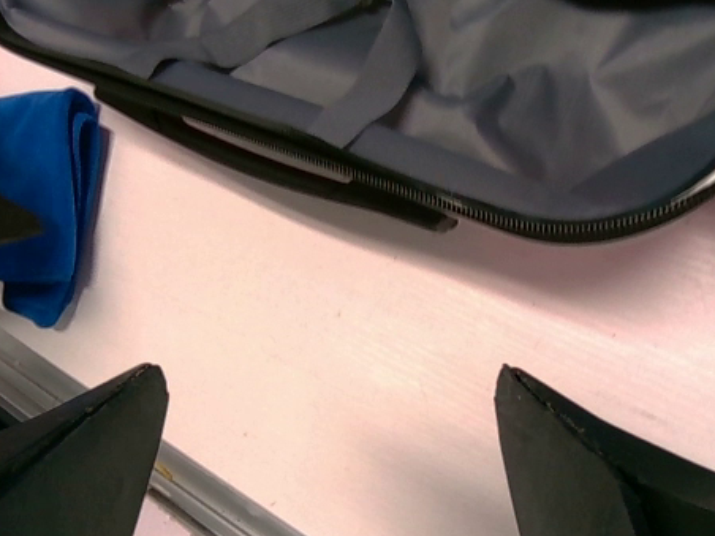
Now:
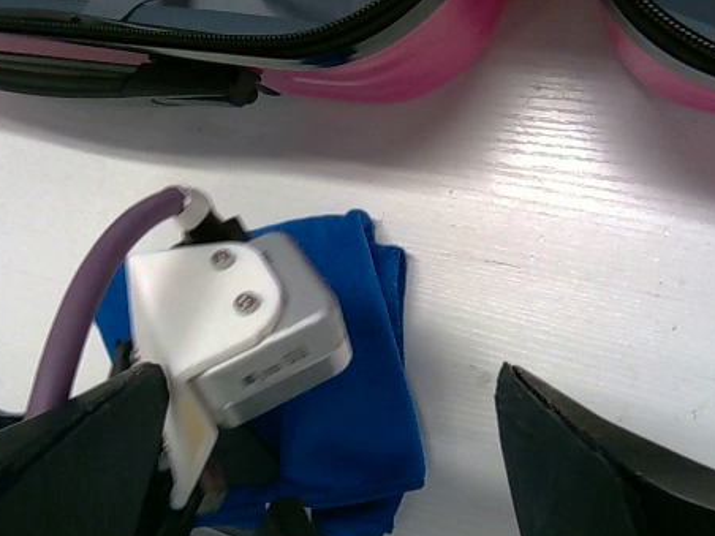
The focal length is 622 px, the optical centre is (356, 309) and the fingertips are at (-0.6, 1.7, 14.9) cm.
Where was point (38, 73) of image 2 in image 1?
[254, 154]
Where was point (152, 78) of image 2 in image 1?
[363, 193]
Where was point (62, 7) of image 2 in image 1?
[289, 116]
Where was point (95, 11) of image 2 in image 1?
[321, 132]
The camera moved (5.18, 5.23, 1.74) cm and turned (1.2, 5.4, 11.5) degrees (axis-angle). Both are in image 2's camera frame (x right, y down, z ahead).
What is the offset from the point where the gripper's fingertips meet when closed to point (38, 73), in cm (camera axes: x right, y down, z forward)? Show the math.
In image 1: (254, 154)
Lens distortion: small
Corrected for the turn = (254, 154) rotated by (-1.2, -5.4, -11.5) degrees = (165, 194)
Disparity in x = 165 − 38 = 127 px
Pixels from centre = 165 − 356 = -191 px
Depth = (focal length × move right − pixels from centre × move ahead) / disparity = (622 × 5.18 − (-191) × 1.74) / 127 = (3221.96 − (-332.34)) / 127 = 3554.3 / 127 = 28.0 cm
Right of the camera ≈ -14.5 cm
Down from the camera ≈ -10.8 cm
From the fingertips = (right, down, depth) − fingertips = (-14.5, -10.8, 28.0) − (-0.6, 1.7, 14.9) = (-13.9, -12.5, 13.1) cm
Between the fingers? no
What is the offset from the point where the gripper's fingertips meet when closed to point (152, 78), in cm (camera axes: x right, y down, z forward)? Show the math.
In image 1: (363, 193)
Lens distortion: small
Corrected for the turn = (363, 193) rotated by (-1.2, -5.4, -11.5) degrees = (283, 213)
Disparity in y = 213 − 78 = 135 px
Pixels from centre = 213 − 309 = -96 px
Depth = (focal length × move down − pixels from centre × move ahead) / disparity = (622 × 5.23 − (-96) × 1.74) / 135 = (3253.06 − (-167.04)) / 135 = 3420.1 / 135 = 25.3 cm
Right of the camera = (x − centre x) × depth / focal length = (152 − 356) × 25.3 / 622 = -8.3 cm
Down from the camera = (y − centre y) × depth / focal length = (78 − 309) × 25.3 / 622 = -9.4 cm
From the fingertips = (right, down, depth) − fingertips = (-8.3, -9.4, 25.3) − (-0.6, 1.7, 14.9) = (-7.7, -11.1, 10.4) cm
Between the fingers? no
